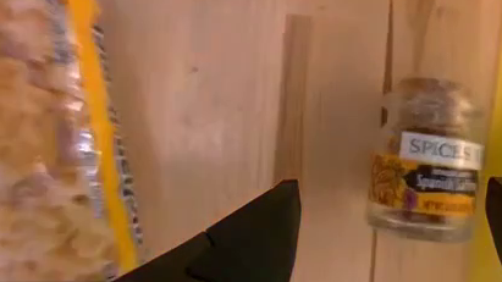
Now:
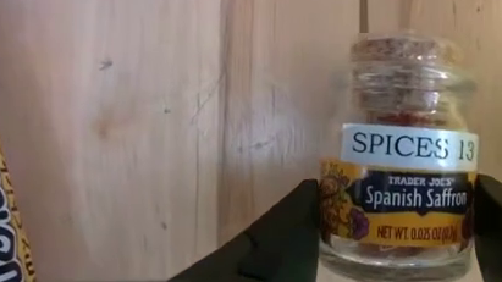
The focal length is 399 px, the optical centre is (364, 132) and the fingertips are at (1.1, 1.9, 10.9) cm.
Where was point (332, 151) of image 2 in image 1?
[389, 150]
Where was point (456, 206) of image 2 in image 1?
[471, 191]
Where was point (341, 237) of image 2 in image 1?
[393, 207]
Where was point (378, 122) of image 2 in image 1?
[426, 133]
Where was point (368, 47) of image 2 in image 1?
[416, 82]
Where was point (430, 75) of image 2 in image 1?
[457, 105]
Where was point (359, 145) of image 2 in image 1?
[414, 148]
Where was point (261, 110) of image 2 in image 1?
[311, 109]
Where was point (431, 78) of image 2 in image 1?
[458, 107]
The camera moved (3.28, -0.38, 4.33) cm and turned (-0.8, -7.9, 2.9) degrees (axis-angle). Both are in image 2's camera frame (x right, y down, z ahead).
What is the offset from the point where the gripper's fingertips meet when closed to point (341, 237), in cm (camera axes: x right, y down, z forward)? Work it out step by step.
Match in image 1: (393, 207)
Lens distortion: small
Without the rotation = (393, 207) rotated by (0.8, 7.9, -2.9) degrees = (453, 200)
Shift in x = 453 - 341 = 112 px
Pixels from centre = 453 - 364 = 89 px
Depth = (focal length × move right - pixels from centre × move ahead) / shift = (399 × 3.28 - 89 × 4.33) / 112 = (1308.72 - 385.37) / 112 = 923.35 / 112 = 8.2 cm
Right of the camera = (x - centre x) × depth / focal length = (341 - 364) × 8.2 / 399 = -0.5 cm
Down from the camera = (y - centre y) × depth / focal length = (237 - 132) × 8.2 / 399 = 2.2 cm
From the fingertips = (right, down, depth) - fingertips = (-0.5, 2.2, 8.2) - (1.1, 1.9, 10.9) = (-1.6, 0.3, -2.7) cm
Between the fingers? maybe
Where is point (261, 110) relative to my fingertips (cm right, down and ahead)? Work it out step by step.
Match in image 1: (311, 109)
Lens distortion: small
Without the rotation = (311, 109) rotated by (0.8, 7.9, -2.9) degrees = (365, 105)
Shift in x = 365 - 261 = 104 px
Pixels from centre = 365 - 364 = 1 px
Depth = (focal length × move right - pixels from centre × move ahead) / shift = (399 × 3.28 - 1 × 4.33) / 104 = (1308.72 - 4.33) / 104 = 1304.39 / 104 = 12.5 cm
Right of the camera = (x - centre x) × depth / focal length = (261 - 364) × 12.5 / 399 = -3.2 cm
Down from the camera = (y - centre y) × depth / focal length = (110 - 132) × 12.5 / 399 = -0.7 cm
From the fingertips = (right, down, depth) - fingertips = (-3.2, -0.7, 12.5) - (1.1, 1.9, 10.9) = (-4.3, -2.6, 1.6) cm
Between the fingers? no
